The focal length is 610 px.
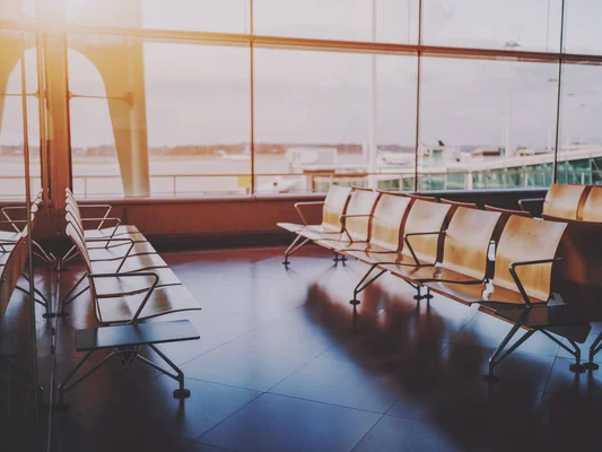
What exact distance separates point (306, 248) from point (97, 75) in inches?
134

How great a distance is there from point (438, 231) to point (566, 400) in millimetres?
1808

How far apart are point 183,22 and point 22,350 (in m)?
6.64

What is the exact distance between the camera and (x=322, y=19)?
27.9ft

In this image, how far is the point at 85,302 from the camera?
200 inches

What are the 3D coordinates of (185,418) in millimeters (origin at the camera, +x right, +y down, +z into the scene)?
(-547, 915, 2913)

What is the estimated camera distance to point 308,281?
5.93 meters

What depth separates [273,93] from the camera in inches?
334

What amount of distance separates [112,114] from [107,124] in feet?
0.49

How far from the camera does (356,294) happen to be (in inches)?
202

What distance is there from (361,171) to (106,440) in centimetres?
734

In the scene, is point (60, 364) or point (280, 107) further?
point (280, 107)

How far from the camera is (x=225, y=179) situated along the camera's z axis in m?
8.60

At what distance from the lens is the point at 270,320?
4.58m

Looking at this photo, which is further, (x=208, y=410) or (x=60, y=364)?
(x=60, y=364)

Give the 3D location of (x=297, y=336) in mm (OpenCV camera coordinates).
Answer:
(-23, 754, 4192)

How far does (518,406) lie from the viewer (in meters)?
3.04

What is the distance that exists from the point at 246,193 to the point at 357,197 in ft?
8.62

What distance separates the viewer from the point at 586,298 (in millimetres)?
3578

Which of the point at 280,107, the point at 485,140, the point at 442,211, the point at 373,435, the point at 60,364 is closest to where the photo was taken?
the point at 373,435

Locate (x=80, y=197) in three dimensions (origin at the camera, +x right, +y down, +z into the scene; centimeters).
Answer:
(-275, -36, 766)

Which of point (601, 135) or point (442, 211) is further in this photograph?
point (601, 135)

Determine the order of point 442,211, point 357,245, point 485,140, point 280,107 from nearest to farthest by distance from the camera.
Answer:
1. point 442,211
2. point 357,245
3. point 280,107
4. point 485,140
